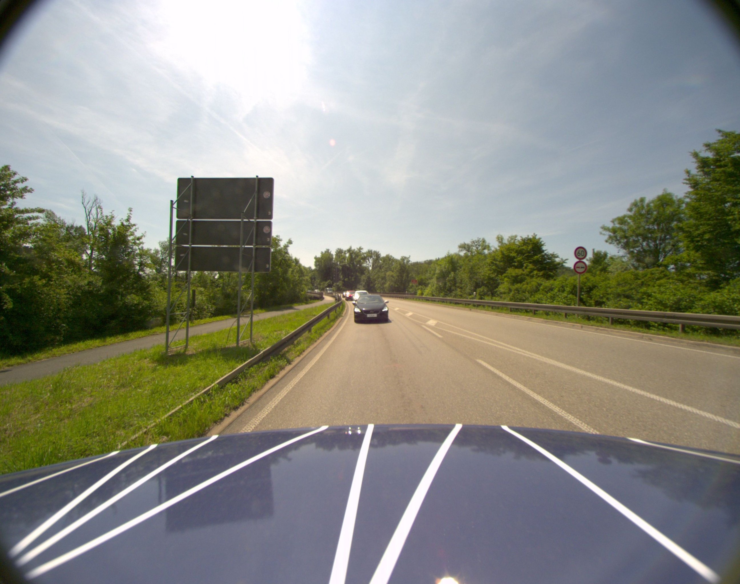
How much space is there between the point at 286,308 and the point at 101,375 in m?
18.1

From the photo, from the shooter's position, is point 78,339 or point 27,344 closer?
point 27,344

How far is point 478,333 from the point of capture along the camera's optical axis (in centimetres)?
996

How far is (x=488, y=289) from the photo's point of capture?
2320cm

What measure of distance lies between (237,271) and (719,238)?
53.3 ft

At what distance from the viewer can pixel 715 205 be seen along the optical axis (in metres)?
8.33

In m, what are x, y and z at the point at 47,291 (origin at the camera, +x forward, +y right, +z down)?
(9.05, -11.28, -0.13)

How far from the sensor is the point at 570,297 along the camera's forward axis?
551 inches

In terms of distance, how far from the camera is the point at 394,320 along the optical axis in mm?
14928

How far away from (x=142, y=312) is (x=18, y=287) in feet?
12.7

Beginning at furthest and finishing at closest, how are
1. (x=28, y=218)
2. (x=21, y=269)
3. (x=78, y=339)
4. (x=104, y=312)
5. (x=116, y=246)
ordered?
(x=116, y=246) → (x=104, y=312) → (x=78, y=339) → (x=21, y=269) → (x=28, y=218)

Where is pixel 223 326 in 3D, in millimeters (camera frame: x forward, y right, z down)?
(14328, -8175, 1719)

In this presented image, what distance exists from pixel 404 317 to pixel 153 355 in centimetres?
1206

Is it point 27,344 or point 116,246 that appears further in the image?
point 116,246

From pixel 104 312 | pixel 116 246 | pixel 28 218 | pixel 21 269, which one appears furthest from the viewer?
pixel 116 246

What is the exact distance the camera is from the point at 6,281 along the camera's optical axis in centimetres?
839

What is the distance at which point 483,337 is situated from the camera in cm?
893

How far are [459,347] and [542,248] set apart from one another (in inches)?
836

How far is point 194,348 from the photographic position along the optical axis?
335 inches

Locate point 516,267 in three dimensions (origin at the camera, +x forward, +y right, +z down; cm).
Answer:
(2185, 1221, -228)

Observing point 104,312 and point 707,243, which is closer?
point 707,243

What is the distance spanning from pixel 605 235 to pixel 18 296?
50412 millimetres

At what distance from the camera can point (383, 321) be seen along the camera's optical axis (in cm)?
1394
